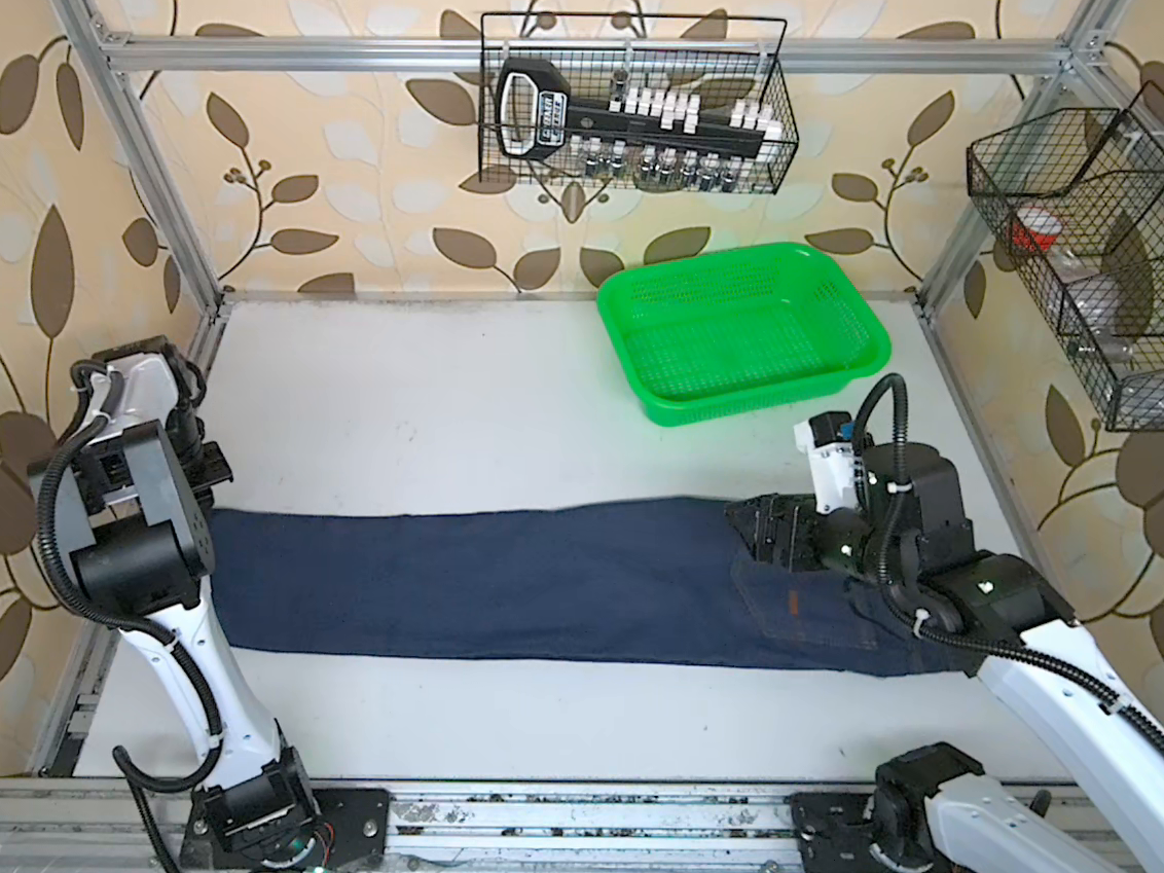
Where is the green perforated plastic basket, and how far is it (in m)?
(703, 335), 1.174 m
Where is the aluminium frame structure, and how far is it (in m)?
(110, 58), 0.932 m
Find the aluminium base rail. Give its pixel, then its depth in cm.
(67, 857), 74.1 cm
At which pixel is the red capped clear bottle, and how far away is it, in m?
(1037, 229), 0.823 m
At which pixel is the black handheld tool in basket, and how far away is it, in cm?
(536, 116), 86.7 cm
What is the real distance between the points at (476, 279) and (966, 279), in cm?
78.0
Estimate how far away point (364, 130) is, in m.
1.031
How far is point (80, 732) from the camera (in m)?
0.840
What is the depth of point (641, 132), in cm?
86.3
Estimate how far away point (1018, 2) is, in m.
0.902
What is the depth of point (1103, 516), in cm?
90.8
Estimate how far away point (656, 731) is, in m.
0.842
